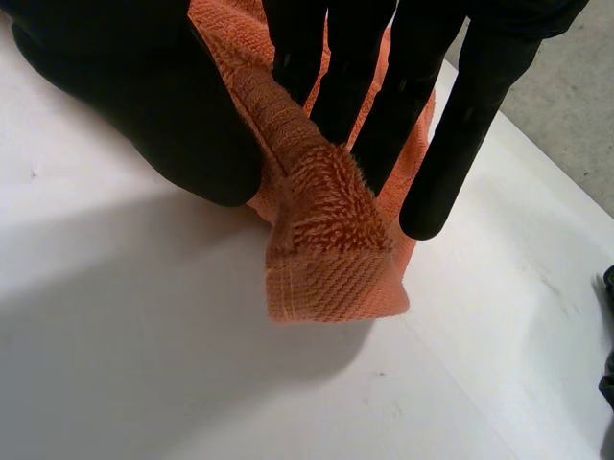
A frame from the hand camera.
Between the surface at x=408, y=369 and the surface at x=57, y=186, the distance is 15 cm.
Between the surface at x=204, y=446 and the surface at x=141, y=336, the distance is 4 cm.
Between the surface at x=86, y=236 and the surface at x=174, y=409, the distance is 6 cm.
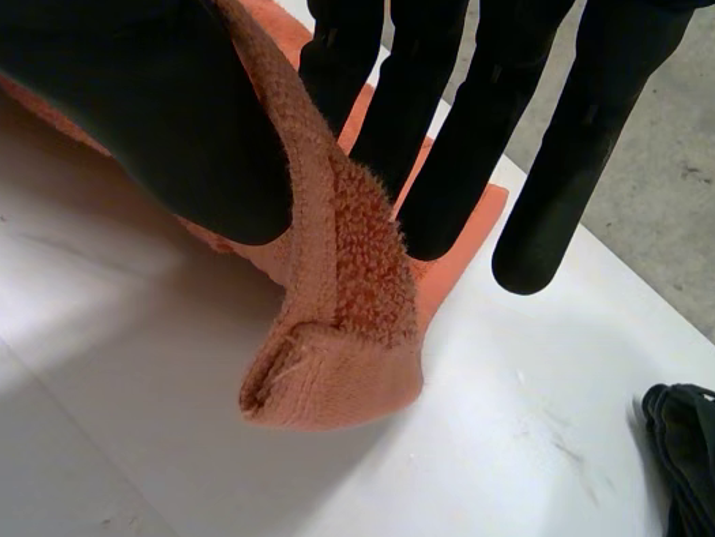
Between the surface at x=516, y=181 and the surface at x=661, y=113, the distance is 15 cm.
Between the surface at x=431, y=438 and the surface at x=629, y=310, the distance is 32 cm.
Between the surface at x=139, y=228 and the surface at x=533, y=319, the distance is 22 cm.
